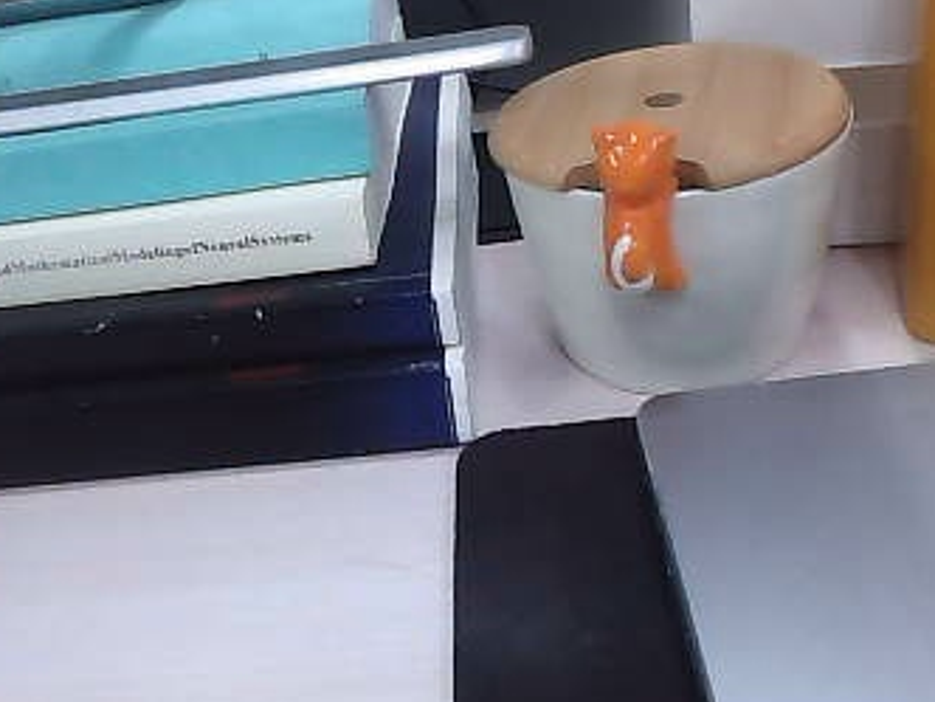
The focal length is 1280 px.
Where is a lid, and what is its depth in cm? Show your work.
Location: (756, 111)
Opposite edges: (499, 115), (849, 115)
Size in the image = 849 - 499 = 350 px
Actual size ≈ 10.1 cm
Distance = focal length * actual size / size in the image = 1280 * 10.1 / 350 = 36.9 cm
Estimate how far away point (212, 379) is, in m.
0.388
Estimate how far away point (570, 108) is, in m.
0.387
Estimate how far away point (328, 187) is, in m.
0.394
